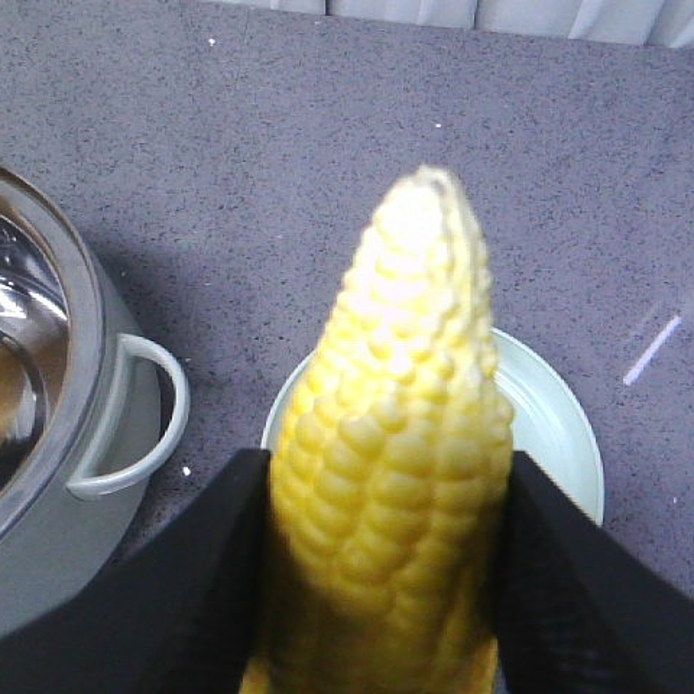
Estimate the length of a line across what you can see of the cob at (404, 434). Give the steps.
Physical size ≈ 3.4 cm
Endpoints: (283, 426), (511, 442)
Apparent size = sqrt((511 - 283)^2 + (442 - 426)^2) = 229 px
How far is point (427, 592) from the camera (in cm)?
9.8
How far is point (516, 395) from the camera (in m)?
0.424
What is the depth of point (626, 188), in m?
0.513
